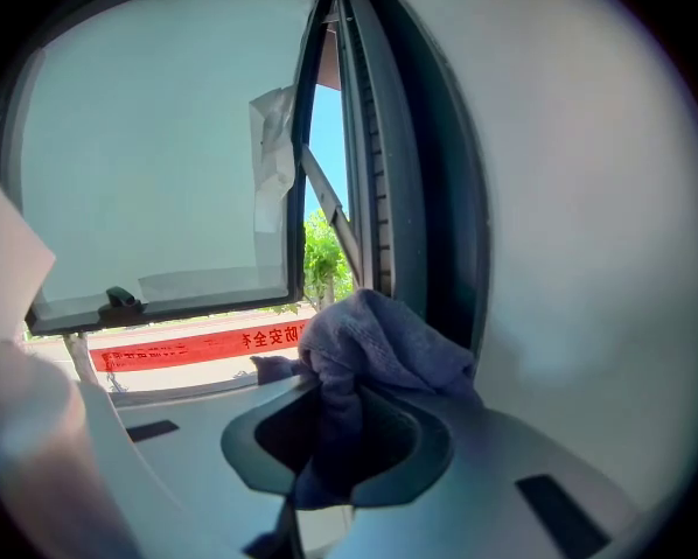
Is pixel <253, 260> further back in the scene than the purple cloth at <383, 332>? Yes.
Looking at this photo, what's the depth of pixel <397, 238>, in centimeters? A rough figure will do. Its depth is about 12 centimeters.
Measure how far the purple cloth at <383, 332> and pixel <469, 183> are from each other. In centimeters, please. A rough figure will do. My estimate is 12 centimeters.
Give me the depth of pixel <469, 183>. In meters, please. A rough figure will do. Pixel <469, 183> sits about 0.10 meters away.
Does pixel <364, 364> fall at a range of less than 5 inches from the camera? Yes.
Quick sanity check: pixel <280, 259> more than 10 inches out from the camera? Yes.
